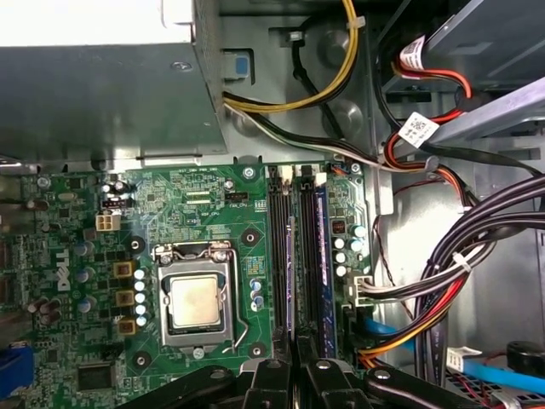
- For a two-finger grasp, how wide is the CPU socket at pixel <196, 297>? Give it in centimeters.
- 4.6 cm.
- What's the z-distance of the CPU socket at pixel <196, 297> from the camera? Give it in centimeters.
- 21.6 cm.
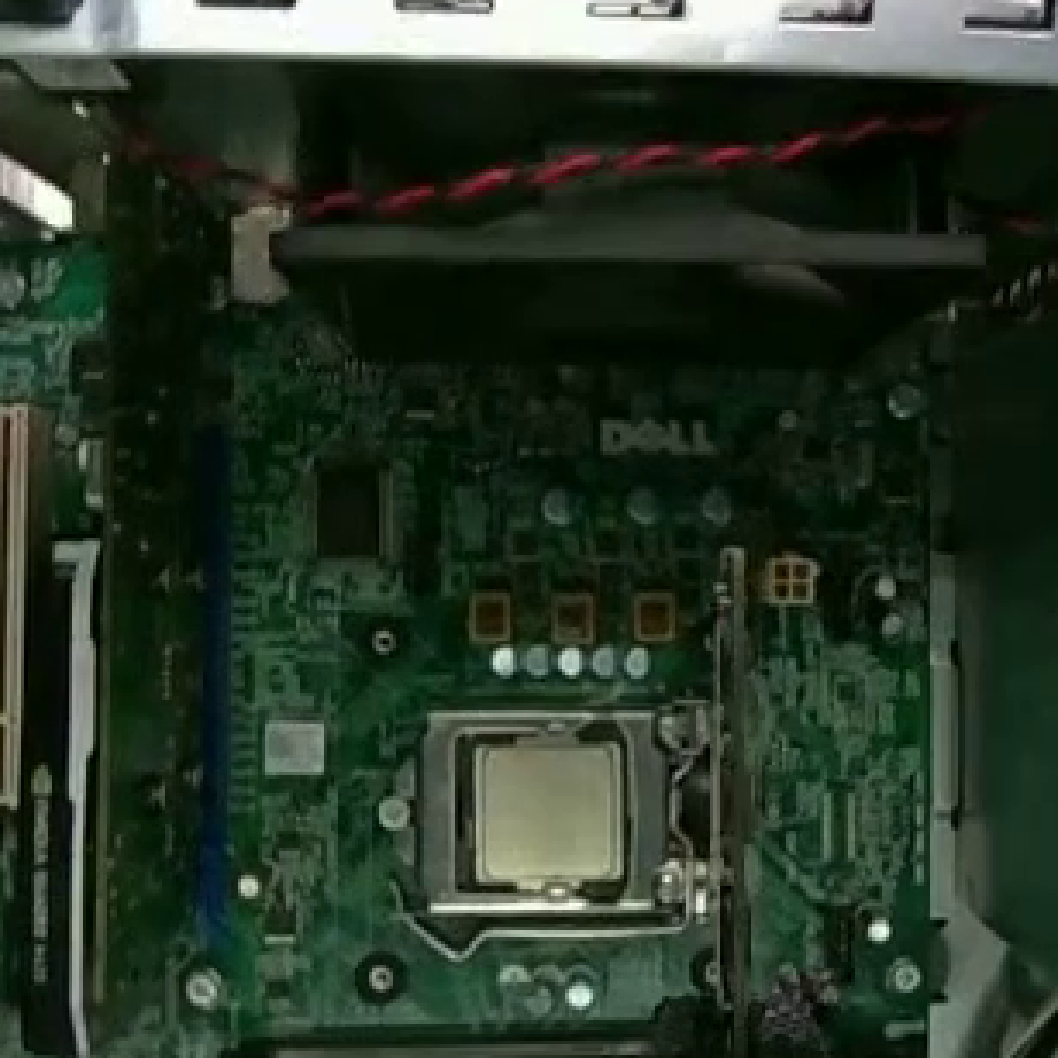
- What's the z-distance of the CPU socket at pixel <542, 808> from the camera? Give it in centimeters.
- 30.4 cm.
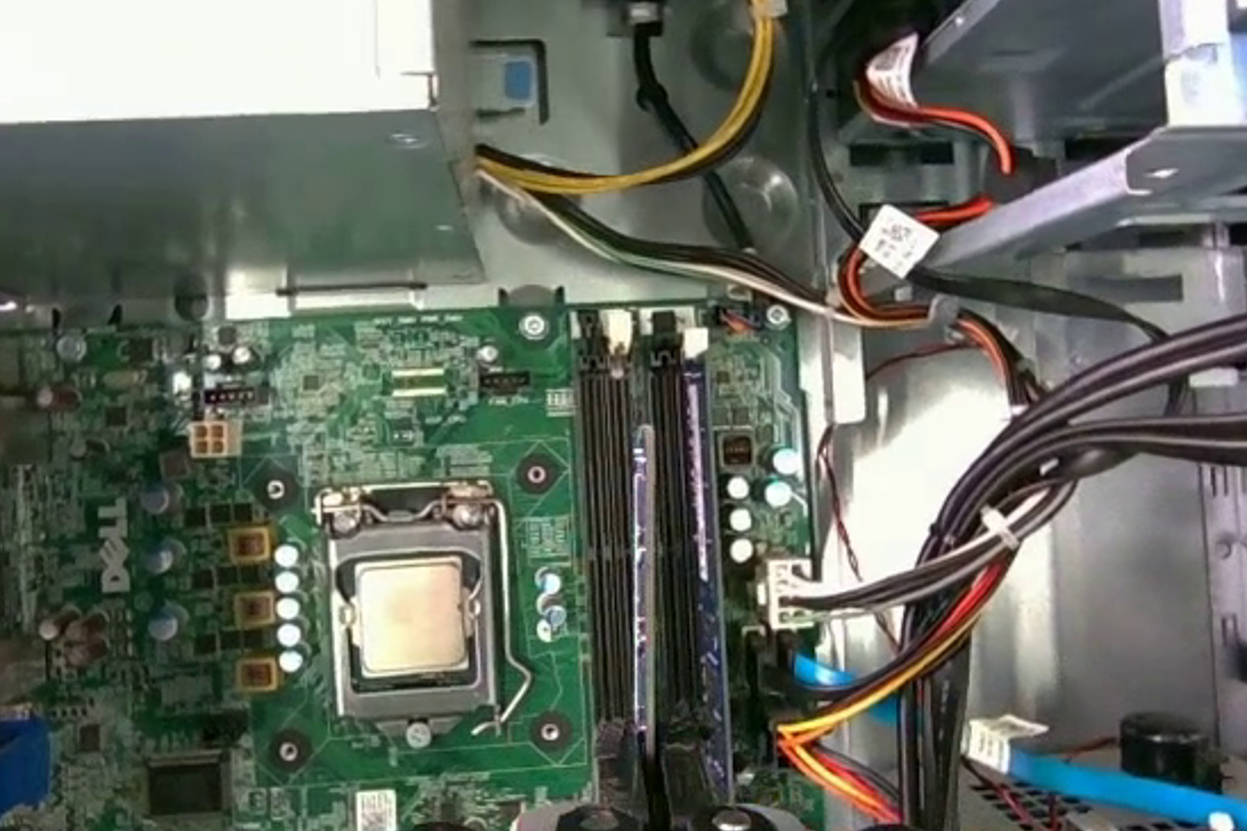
- What's the z-distance of the CPU socket at pixel <417, 552> from the camera? Give it in centimeters.
- 25.7 cm.
